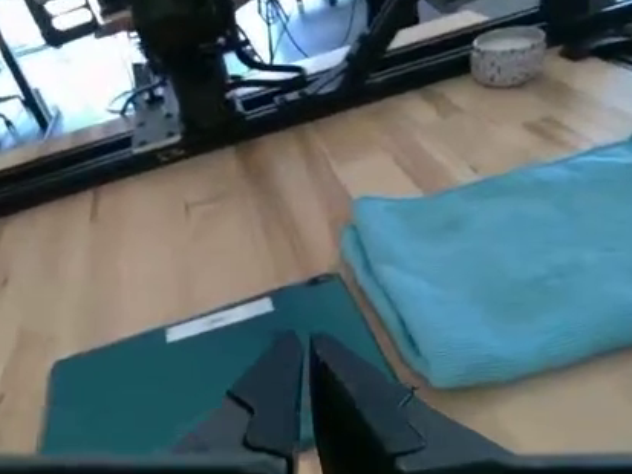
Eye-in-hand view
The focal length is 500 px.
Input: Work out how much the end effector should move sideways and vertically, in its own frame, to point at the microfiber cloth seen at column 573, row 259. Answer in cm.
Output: 15.8 cm to the right, 2.9 cm down
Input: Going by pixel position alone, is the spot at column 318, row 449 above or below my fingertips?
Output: below
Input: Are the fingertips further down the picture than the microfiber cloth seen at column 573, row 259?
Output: yes
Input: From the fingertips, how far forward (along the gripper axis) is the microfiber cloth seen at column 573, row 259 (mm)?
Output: 157 mm
